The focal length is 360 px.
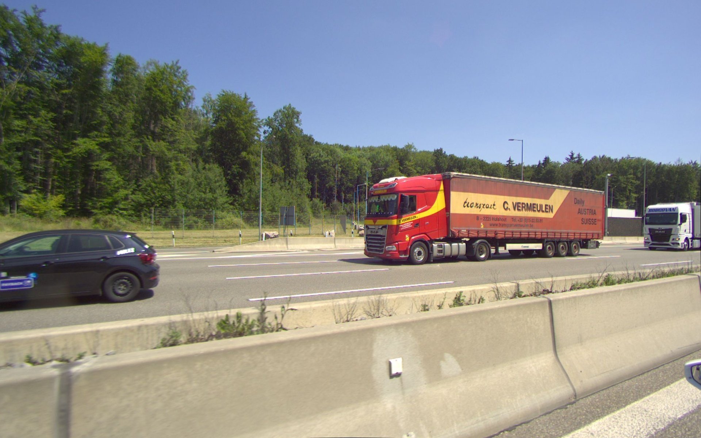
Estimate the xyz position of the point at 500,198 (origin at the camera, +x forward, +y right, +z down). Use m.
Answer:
(18.31, 7.50, -1.17)

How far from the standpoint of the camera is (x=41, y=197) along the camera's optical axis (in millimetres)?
39148

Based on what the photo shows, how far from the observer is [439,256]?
1611 cm

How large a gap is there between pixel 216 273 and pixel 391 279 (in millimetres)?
4846

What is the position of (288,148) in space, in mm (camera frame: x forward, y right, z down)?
(71177, -12704, -13937)

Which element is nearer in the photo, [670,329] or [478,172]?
[670,329]

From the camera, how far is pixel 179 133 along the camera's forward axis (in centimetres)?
4307

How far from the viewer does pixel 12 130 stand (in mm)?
39493

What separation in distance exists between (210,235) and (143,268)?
25889mm

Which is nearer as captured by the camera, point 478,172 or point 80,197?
point 478,172

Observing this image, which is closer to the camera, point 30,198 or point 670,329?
point 670,329

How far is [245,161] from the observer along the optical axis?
202ft

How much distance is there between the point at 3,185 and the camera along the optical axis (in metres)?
40.0

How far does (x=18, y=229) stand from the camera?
97.3ft

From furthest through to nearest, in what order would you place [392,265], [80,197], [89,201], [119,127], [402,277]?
[80,197]
[119,127]
[89,201]
[392,265]
[402,277]

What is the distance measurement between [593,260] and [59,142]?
61617mm

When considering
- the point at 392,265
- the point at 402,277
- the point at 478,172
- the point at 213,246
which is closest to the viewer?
the point at 213,246

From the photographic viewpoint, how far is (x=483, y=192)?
695 inches

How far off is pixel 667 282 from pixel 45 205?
52.0m

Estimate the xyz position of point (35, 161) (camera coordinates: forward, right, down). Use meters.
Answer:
(47.53, -42.00, -7.70)

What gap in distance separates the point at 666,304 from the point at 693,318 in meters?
0.61

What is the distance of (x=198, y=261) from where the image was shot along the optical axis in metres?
7.96

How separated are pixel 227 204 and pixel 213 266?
4962 centimetres
